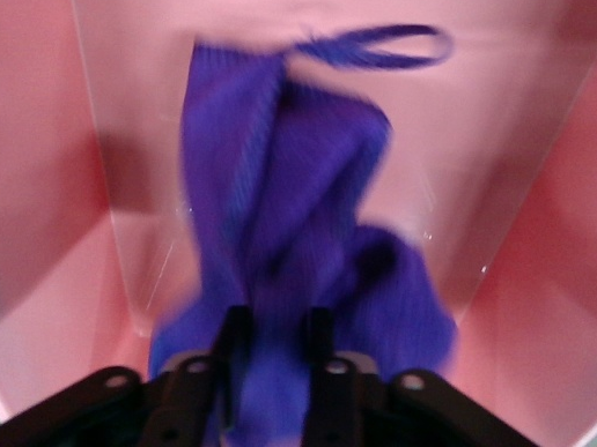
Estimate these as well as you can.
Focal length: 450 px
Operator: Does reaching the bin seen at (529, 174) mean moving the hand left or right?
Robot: Pretty sure it's right.
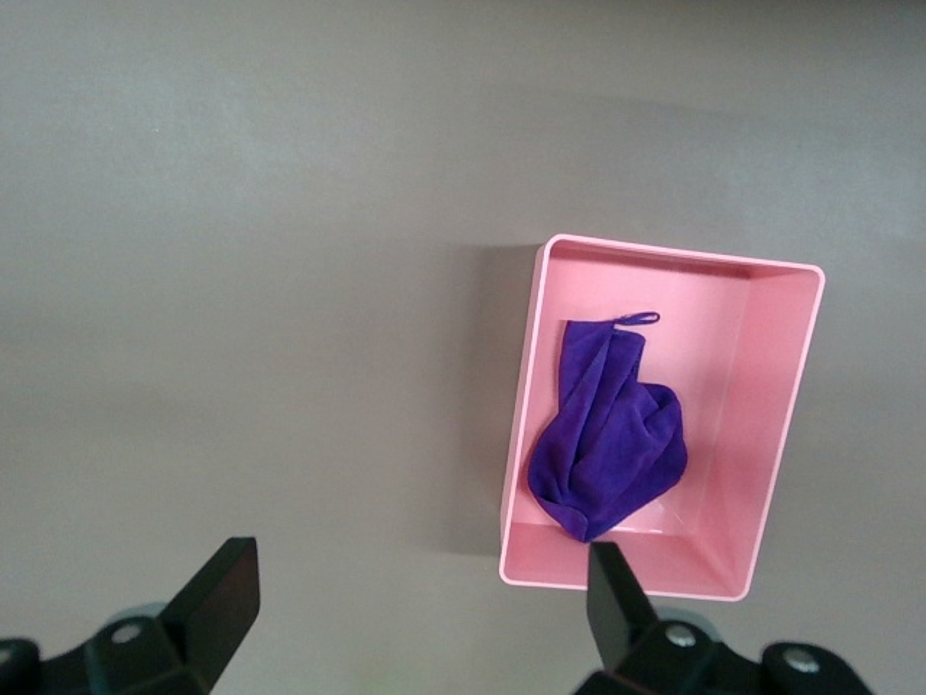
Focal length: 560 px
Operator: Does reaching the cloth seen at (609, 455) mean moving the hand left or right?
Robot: Pretty sure it's right.
